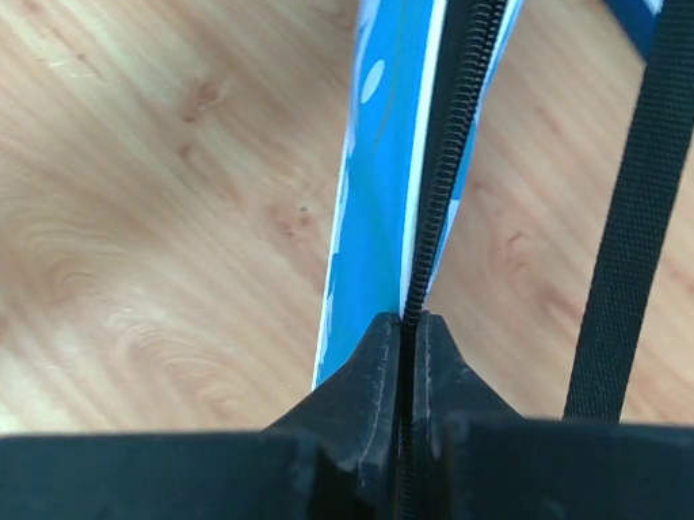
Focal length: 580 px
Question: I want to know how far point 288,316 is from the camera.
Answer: 341 millimetres

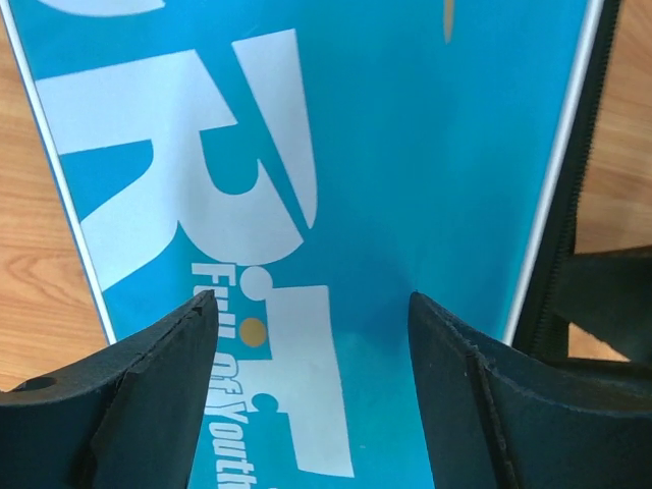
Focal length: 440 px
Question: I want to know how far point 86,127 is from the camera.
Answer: 151 millimetres

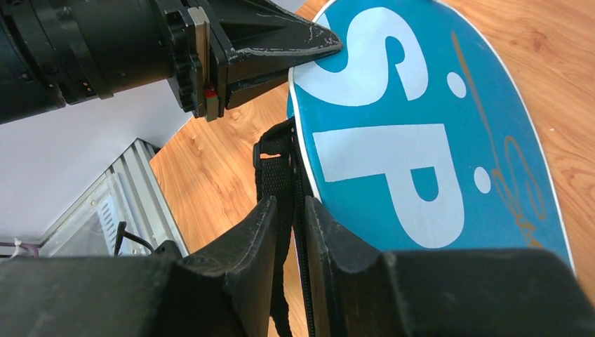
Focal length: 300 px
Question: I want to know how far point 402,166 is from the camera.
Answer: 171 millimetres

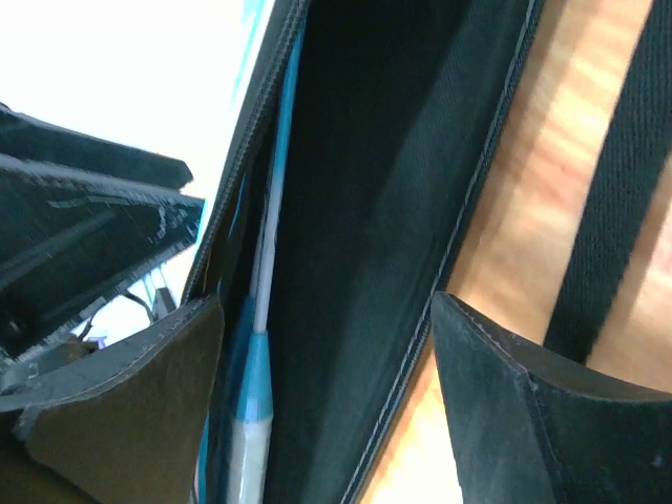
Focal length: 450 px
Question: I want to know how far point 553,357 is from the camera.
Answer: 91 millimetres

